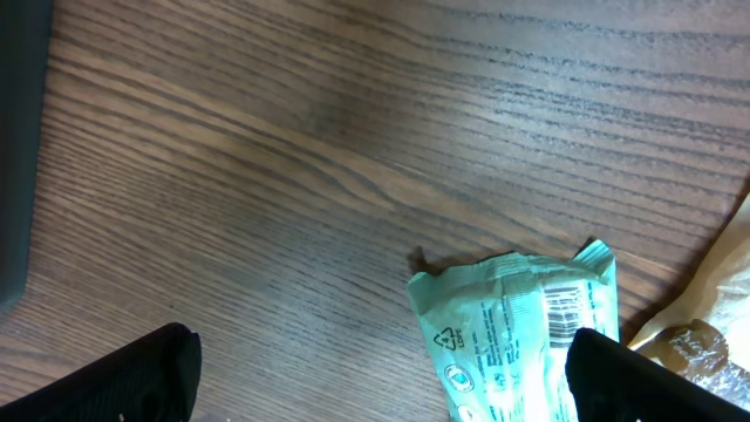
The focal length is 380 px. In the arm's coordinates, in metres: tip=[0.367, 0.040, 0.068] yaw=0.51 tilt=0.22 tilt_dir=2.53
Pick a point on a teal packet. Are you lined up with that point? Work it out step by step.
Teal packet: at (504, 308)
Where the gripper would land: (390, 245)
Gap right in the image ≈ 0.046 m
Gap up in the image ≈ -0.016 m
Image right, in the arm's axes = (cos(yaw), sin(yaw)) = (cos(0.51), sin(0.51)) = (0.873, 0.488)
Image up, in the arm's axes = (-sin(yaw), cos(yaw)) = (-0.488, 0.873)
Move = gap right · image right + gap up · image up = 0.046 · (0.873, 0.488) + (-0.016) · (-0.488, 0.873) = (0.048, 0.008) m
Goal = tip + move = (0.367, 0.040) + (0.048, 0.008) = (0.415, 0.048) m
Distance to move = √(0.048² + 0.008²) = 0.049 m
Lined up (within 0.02 m)? 0.049 ≥ 0.02, so no
